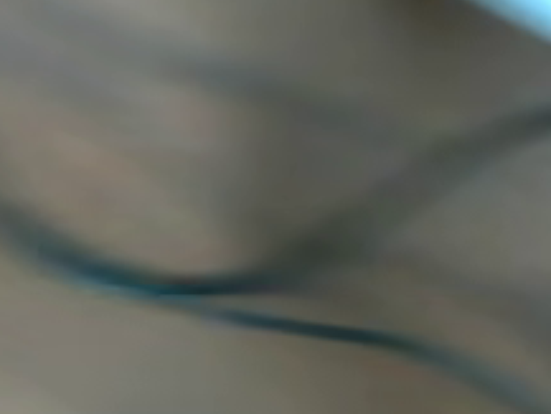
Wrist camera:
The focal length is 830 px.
the point at column 397, row 153 range from camera: 31 centimeters
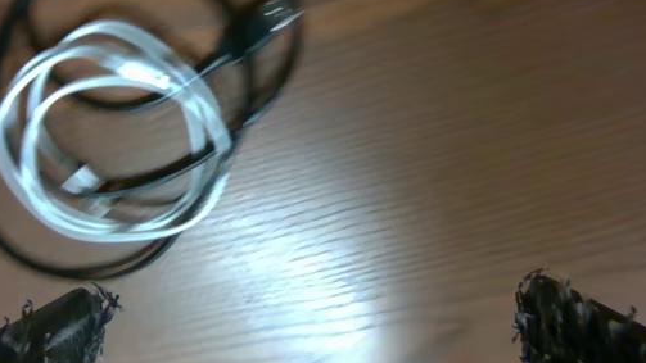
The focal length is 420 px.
the point at column 445, row 266 range from camera: 24 centimeters
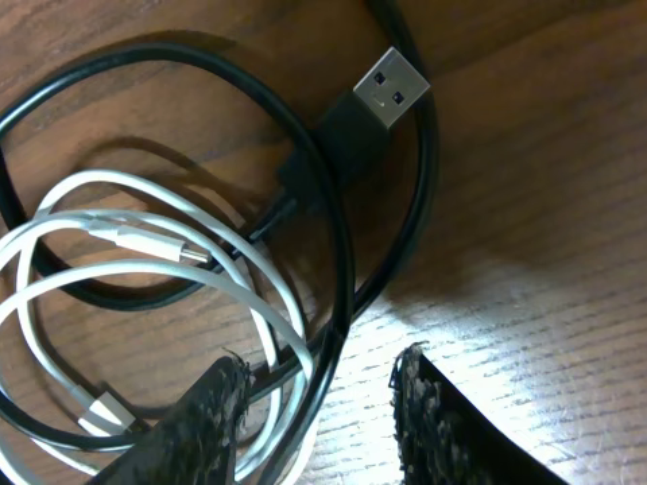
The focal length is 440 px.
the point at column 14, row 179 range from camera: 13 centimeters
